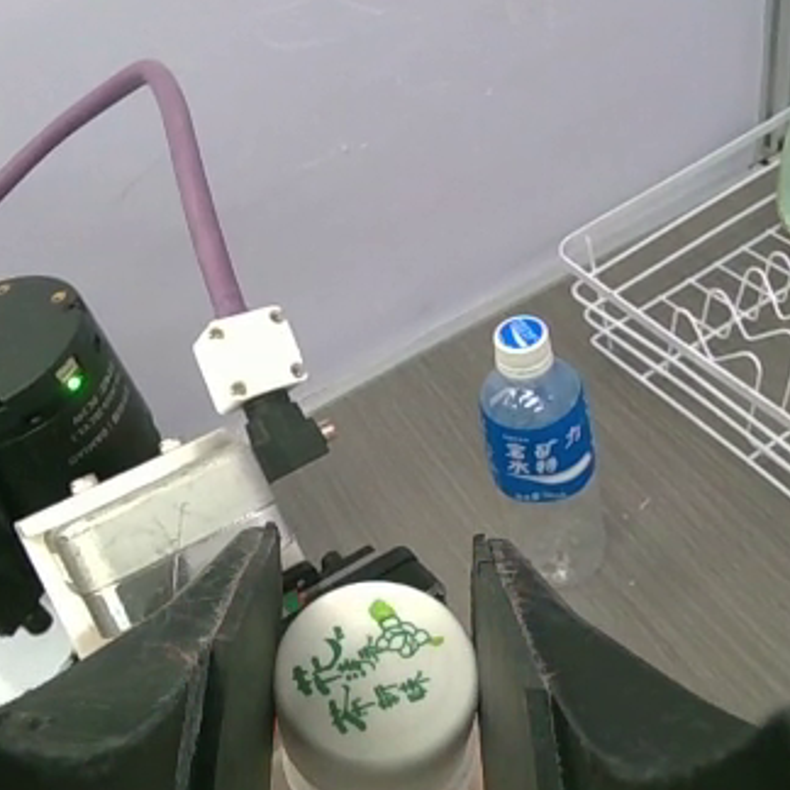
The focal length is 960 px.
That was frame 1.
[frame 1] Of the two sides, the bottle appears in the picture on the right.
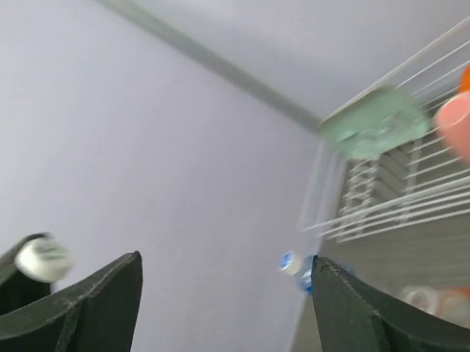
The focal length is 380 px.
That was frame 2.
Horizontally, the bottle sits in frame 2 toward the right.
